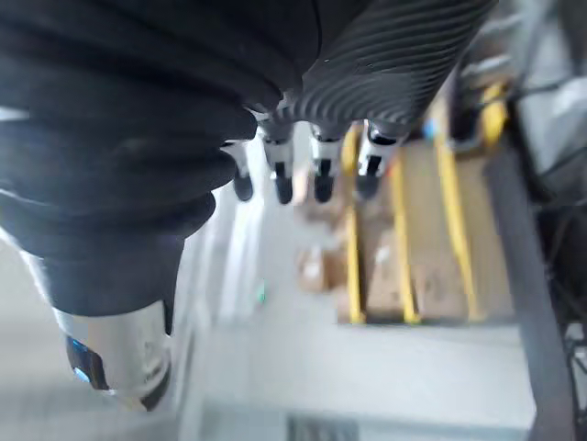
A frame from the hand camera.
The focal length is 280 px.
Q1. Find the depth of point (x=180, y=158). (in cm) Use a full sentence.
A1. In camera coordinates, point (x=180, y=158) has a depth of 6.4 centimetres.

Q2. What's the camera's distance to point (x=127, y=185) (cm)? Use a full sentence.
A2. The image puts point (x=127, y=185) at a depth of 5.7 centimetres.

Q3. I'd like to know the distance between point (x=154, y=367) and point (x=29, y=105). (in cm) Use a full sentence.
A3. A string stretched from point (x=154, y=367) to point (x=29, y=105) would measure 11.4 centimetres.

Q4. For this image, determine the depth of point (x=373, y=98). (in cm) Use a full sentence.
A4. Seen from the camera, point (x=373, y=98) lies at a depth of 11.2 centimetres.

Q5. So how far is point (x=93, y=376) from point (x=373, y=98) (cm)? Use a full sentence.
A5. Measured in 3D, the distance from point (x=93, y=376) to point (x=373, y=98) is 14.7 centimetres.

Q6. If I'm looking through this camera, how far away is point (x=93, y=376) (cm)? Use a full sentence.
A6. From the viewpoint of this photo, point (x=93, y=376) is 9.6 centimetres away.

